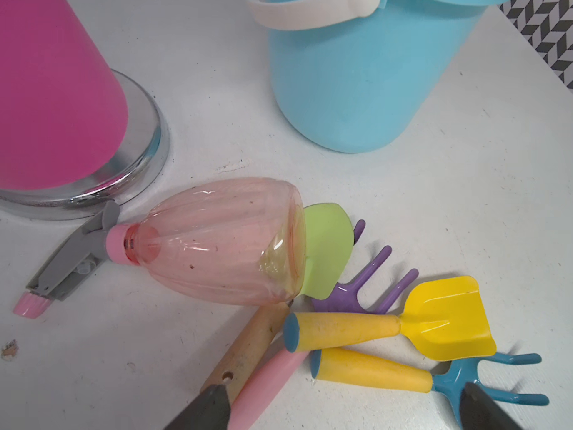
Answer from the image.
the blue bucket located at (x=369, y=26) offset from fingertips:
right 33 mm; up 114 mm; forward 158 mm
